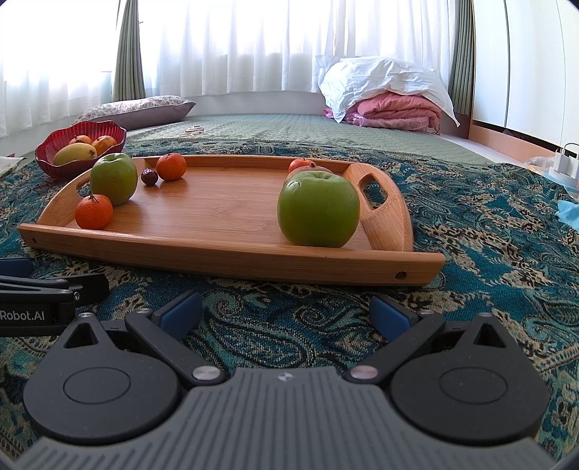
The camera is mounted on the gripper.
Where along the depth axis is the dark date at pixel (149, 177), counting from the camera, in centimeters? That's 31.0 cm.
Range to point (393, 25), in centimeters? 125.0 cm from the camera.
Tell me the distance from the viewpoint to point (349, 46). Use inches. Estimated at 53.2 in.
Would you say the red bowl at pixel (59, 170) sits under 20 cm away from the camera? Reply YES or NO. NO
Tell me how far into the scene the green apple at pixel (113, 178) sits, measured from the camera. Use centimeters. I'd say 23.2 cm.
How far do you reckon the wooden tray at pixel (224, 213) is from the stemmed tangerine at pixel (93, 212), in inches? Estimated: 5.0 in.
